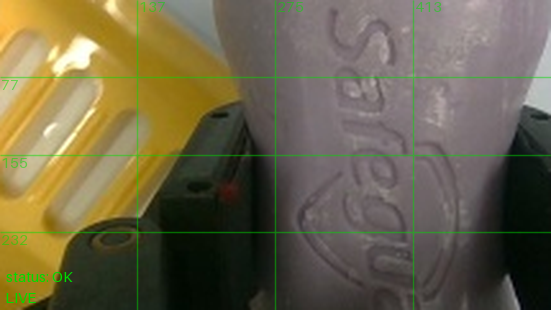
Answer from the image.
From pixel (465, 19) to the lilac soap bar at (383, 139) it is 1.7 cm.
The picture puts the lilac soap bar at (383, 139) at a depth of 6.7 cm.
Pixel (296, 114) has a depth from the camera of 6.9 cm.
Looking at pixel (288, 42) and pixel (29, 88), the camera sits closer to pixel (288, 42).
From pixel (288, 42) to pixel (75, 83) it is 10.6 cm.
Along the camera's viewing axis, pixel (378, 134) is 6.7 cm out.
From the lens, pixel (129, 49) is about 14.9 cm away.
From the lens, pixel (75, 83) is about 15.7 cm away.
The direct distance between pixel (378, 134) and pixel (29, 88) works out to 12.2 cm.
